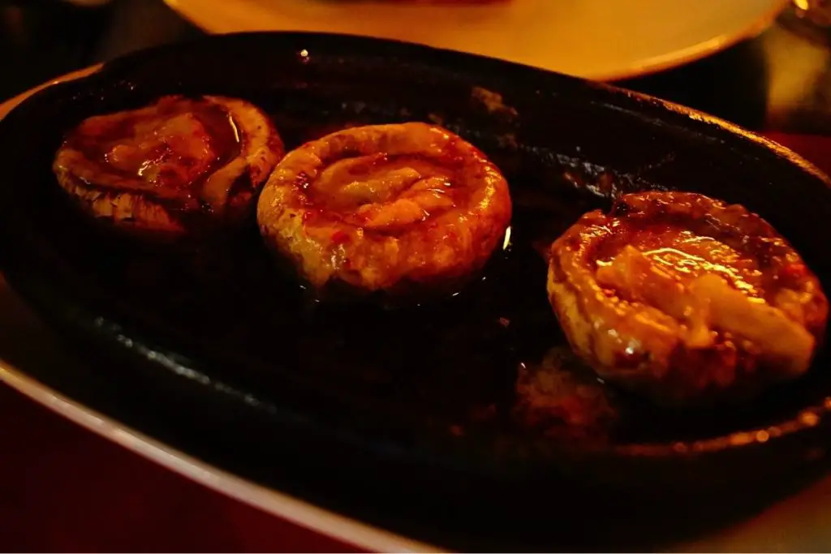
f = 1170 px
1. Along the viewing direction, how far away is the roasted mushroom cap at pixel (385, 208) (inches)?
9.8
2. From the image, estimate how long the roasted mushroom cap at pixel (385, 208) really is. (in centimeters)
5.4
